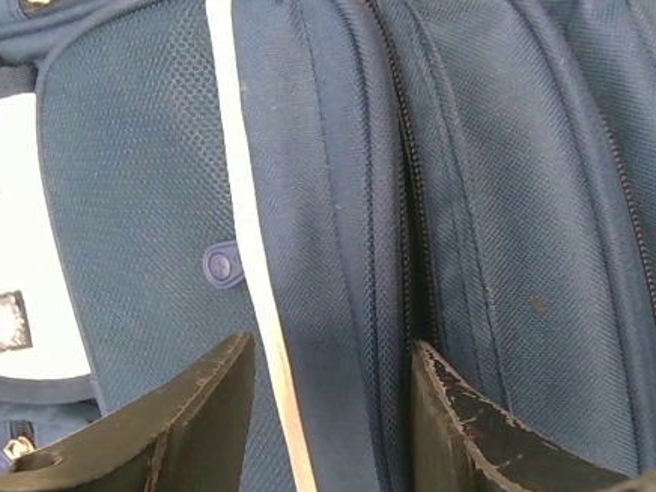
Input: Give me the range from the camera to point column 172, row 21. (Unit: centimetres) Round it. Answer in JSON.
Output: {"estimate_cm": 17}
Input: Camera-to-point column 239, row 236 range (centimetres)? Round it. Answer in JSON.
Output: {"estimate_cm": 16}
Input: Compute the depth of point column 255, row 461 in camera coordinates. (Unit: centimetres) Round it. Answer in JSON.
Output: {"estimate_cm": 16}
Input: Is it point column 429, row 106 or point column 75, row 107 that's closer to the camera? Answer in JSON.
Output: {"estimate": "point column 429, row 106"}
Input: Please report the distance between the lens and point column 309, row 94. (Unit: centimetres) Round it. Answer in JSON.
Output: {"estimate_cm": 16}
